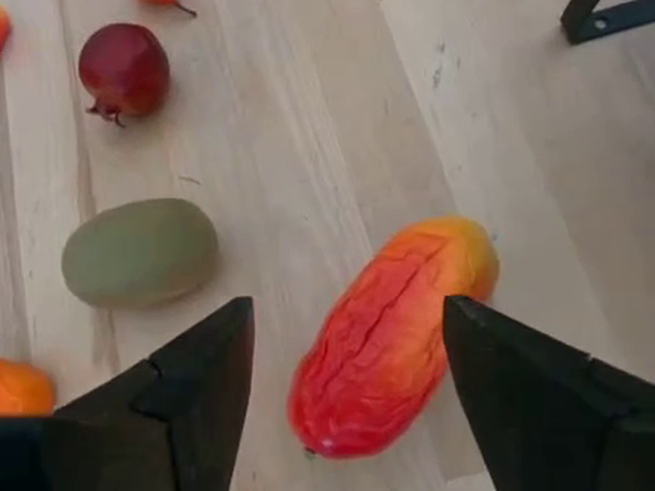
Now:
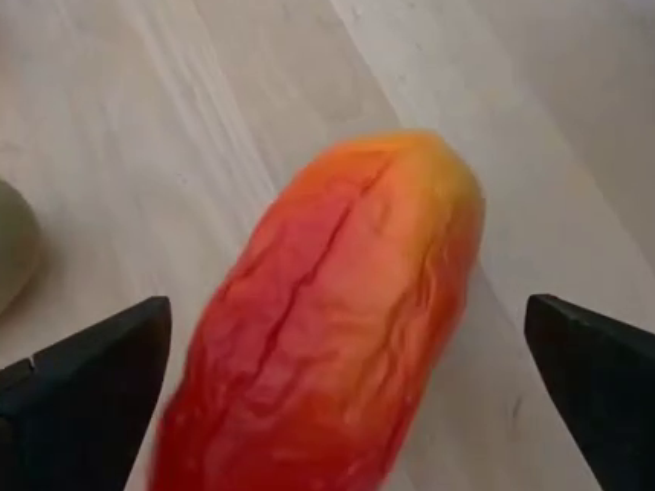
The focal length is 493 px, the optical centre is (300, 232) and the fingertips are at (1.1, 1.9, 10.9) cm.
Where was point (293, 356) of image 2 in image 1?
[379, 345]
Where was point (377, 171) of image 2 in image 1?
[436, 249]
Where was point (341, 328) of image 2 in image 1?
[406, 334]
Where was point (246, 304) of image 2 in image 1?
[355, 313]
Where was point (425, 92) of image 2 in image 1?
[474, 179]
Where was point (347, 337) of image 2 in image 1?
[409, 340]
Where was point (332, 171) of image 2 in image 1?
[410, 245]
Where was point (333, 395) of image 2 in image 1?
[398, 367]
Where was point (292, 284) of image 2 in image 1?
[381, 306]
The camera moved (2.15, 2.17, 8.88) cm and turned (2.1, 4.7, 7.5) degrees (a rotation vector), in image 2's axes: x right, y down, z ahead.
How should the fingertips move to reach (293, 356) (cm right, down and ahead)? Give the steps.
In image 1: (379, 345)
Lens distortion: small
Corrected for the turn = (379, 345) rotated by (-2.1, -4.7, -7.5) degrees = (354, 354)
Shift in x = 354 - 293 = 61 px
Pixels from centre = 354 - 300 = 54 px
Depth = (focal length * move right - pixels from centre * move ahead) / shift = (493 * 2.15 - 54 * 8.88) / 61 = (1059.95 - 479.52) / 61 = 580.43 / 61 = 9.5 cm
Right of the camera = (x - centre x) * depth / focal length = (293 - 300) * 9.5 / 493 = -0.1 cm
Down from the camera = (y - centre y) * depth / focal length = (356 - 232) * 9.5 / 493 = 2.4 cm
From the fingertips = (right, down, depth) - fingertips = (-0.1, 2.4, 9.5) - (1.1, 1.9, 10.9) = (-1.2, 0.5, -1.4) cm
Between the fingers? yes
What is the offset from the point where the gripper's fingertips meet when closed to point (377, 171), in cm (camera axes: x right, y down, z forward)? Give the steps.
In image 1: (436, 249)
Lens distortion: small
Corrected for the turn = (436, 249) rotated by (-2.1, -4.7, -7.5) degrees = (396, 252)
Shift in y = 252 - 171 = 81 px
Pixels from centre = 252 - 232 = 20 px
Depth = (focal length * move down - pixels from centre * move ahead) / shift = (493 * 2.17 - 20 * 8.88) / 81 = (1069.81 - 177.6) / 81 = 892.21 / 81 = 11.0 cm
Right of the camera = (x - centre x) * depth / focal length = (377 - 300) * 11.0 / 493 = 1.7 cm
Down from the camera = (y - centre y) * depth / focal length = (171 - 232) * 11.0 / 493 = -1.4 cm
From the fingertips = (right, down, depth) - fingertips = (1.7, -1.4, 11.0) - (1.1, 1.9, 10.9) = (0.6, -3.3, 0.1) cm
Between the fingers? no
